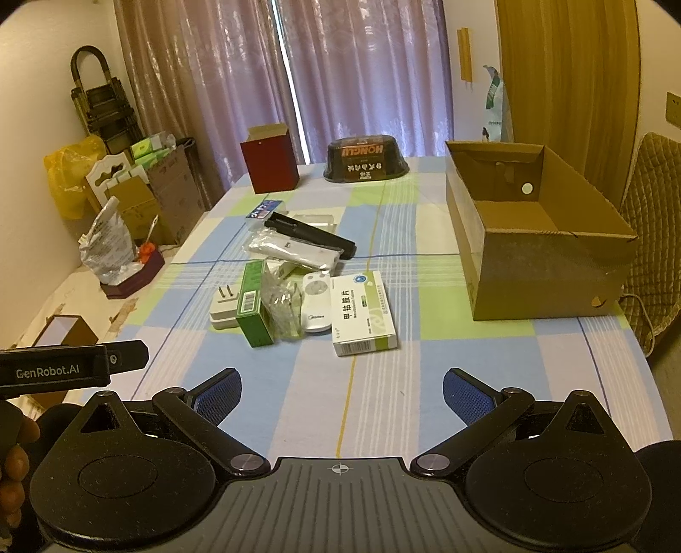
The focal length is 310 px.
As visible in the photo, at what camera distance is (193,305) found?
1.567 ft

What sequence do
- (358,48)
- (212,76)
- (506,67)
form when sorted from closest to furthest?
(506,67) → (358,48) → (212,76)

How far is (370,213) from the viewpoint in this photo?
1.975ft

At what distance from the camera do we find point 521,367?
0.31m

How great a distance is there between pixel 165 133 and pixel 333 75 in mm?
898

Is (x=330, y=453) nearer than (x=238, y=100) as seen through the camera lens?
Yes

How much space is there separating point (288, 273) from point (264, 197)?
0.33 meters

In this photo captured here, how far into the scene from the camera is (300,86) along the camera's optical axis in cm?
138.8

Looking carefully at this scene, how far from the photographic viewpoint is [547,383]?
0.930ft

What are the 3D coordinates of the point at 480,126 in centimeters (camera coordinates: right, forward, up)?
(49.0, 92.1, 58.6)

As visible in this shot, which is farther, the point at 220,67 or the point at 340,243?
the point at 220,67

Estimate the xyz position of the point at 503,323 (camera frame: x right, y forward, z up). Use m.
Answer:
(0.201, 0.356, -0.035)

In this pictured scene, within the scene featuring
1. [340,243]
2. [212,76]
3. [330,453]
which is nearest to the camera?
[330,453]

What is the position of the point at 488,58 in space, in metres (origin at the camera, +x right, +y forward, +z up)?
(0.432, 0.660, 0.687)

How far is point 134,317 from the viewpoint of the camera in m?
0.48

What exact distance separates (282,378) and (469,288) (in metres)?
0.26

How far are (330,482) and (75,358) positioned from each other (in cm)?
14.5

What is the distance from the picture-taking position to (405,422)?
29.0cm

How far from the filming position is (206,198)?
192.7cm

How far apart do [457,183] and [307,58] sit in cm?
139.2

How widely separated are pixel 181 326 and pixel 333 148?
52.4cm

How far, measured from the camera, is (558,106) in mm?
606
